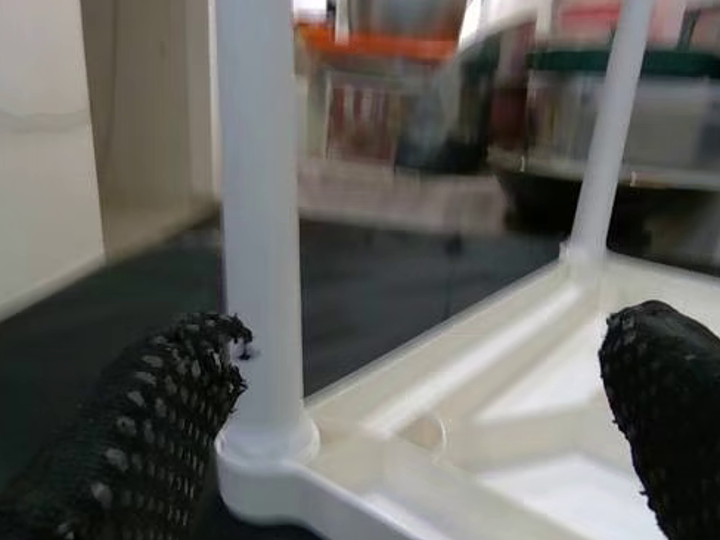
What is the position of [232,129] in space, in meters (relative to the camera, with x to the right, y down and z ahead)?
(-0.046, -0.050, 0.215)

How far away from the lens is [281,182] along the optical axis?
224 mm

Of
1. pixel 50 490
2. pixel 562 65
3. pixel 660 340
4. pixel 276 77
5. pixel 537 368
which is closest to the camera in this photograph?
pixel 50 490

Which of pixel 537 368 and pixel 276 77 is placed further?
pixel 537 368

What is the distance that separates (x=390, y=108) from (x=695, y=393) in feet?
4.147

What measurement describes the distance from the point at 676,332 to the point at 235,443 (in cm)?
21.1

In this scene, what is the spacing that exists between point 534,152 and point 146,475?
1.071 meters

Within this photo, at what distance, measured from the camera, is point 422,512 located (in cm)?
27.0

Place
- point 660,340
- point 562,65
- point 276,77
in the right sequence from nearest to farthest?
1. point 660,340
2. point 276,77
3. point 562,65

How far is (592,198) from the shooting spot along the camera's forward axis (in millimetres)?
541

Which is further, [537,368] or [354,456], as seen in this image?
[537,368]

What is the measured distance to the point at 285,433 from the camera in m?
0.257

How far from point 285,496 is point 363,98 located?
3.728 ft

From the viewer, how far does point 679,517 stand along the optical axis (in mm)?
76

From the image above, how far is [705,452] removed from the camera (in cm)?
7.2

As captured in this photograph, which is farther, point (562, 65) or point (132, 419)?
point (562, 65)

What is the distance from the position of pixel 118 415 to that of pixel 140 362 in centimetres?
1.1

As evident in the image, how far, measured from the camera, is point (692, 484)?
0.239 ft

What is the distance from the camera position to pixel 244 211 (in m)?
0.224

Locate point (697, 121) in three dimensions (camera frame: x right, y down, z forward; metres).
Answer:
(0.510, -0.224, 0.909)

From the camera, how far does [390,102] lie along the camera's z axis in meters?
1.282

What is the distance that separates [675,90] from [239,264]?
0.883m

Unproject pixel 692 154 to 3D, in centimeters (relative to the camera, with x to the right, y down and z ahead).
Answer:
(51.2, -17.8, 92.3)
